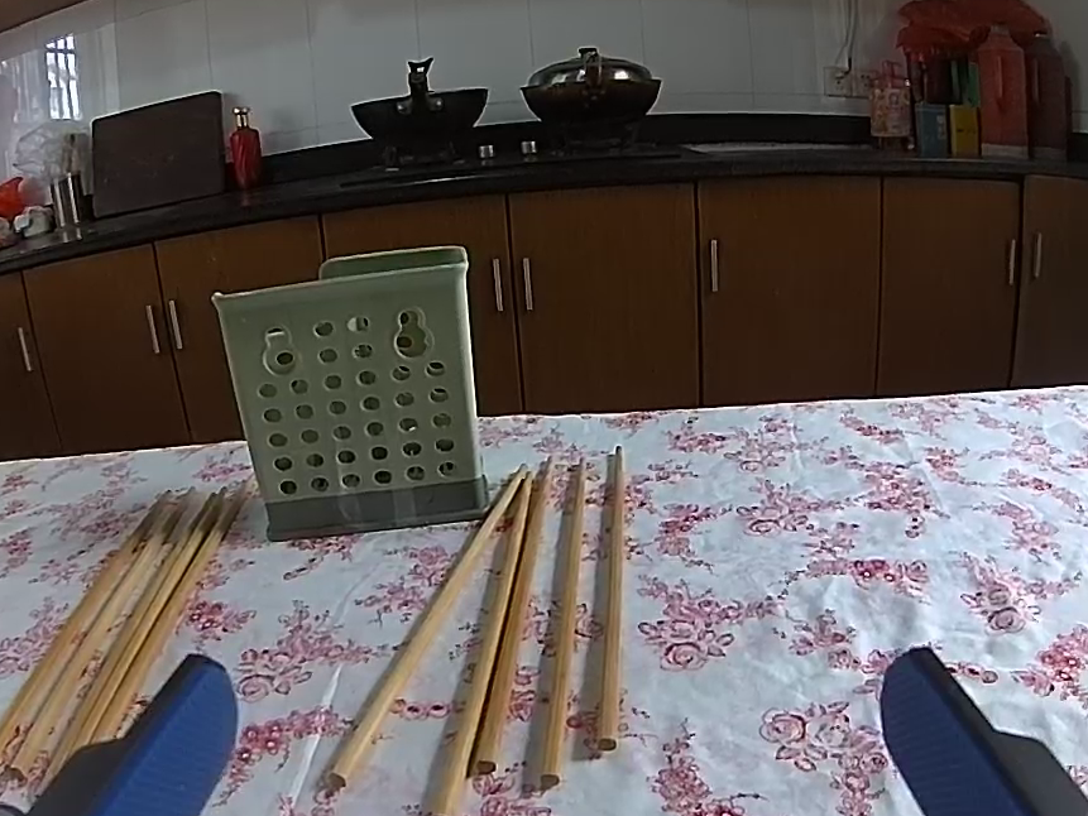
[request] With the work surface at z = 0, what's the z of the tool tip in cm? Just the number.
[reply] 12.0
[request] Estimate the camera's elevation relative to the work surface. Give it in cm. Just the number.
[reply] 20.5
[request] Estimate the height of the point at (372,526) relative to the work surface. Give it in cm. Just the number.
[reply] 0.0
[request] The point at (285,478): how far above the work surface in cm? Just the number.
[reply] 3.4
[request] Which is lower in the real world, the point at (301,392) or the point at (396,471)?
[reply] point at (396,471)
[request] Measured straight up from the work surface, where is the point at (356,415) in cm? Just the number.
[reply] 6.7
